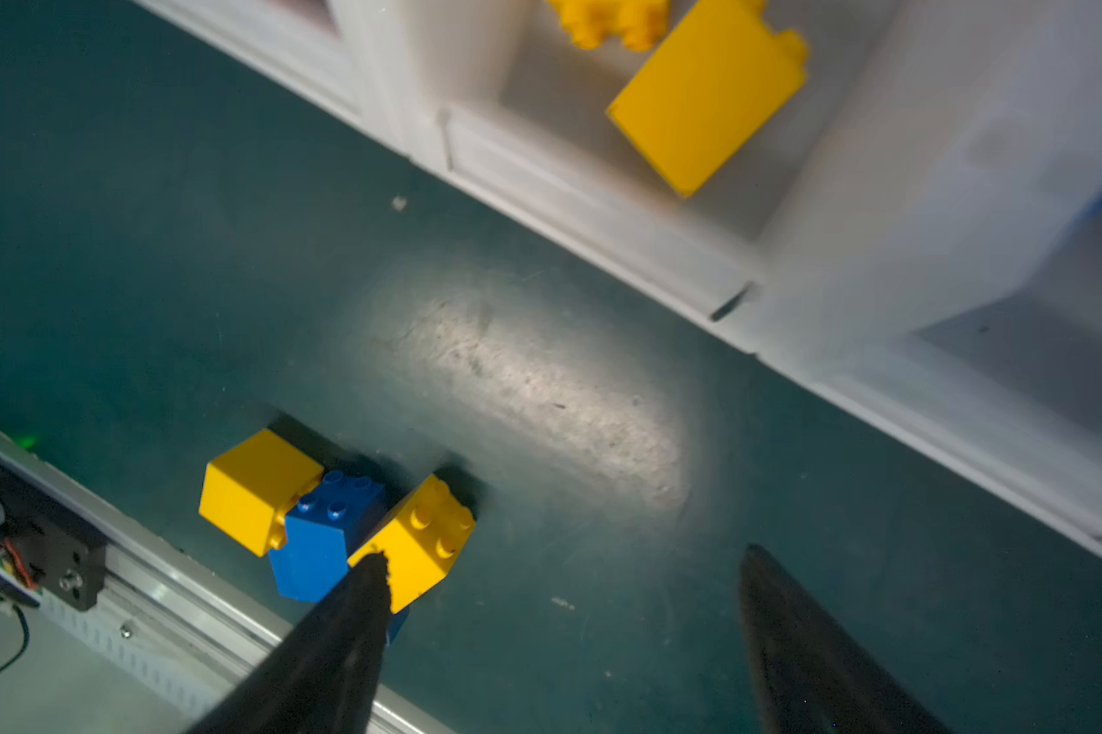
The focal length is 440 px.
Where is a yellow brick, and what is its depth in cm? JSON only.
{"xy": [421, 535], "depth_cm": 18.8}
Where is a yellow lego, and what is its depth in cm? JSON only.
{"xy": [722, 74], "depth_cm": 11.1}
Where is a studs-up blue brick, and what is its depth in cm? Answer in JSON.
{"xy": [334, 515], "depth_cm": 19.5}
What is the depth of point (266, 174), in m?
0.190
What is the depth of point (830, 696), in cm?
6.4
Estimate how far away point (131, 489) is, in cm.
27.4
